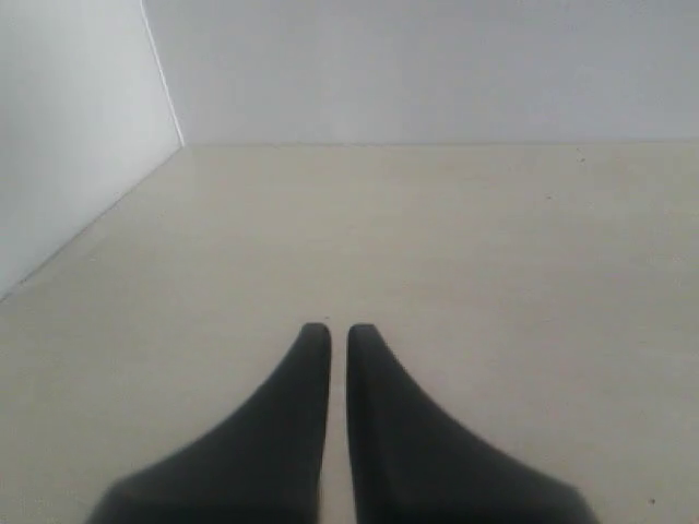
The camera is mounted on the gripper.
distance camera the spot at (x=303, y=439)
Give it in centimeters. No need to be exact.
7
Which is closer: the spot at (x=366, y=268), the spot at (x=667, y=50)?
spot at (x=366, y=268)
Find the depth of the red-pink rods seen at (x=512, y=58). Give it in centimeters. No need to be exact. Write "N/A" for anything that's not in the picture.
N/A
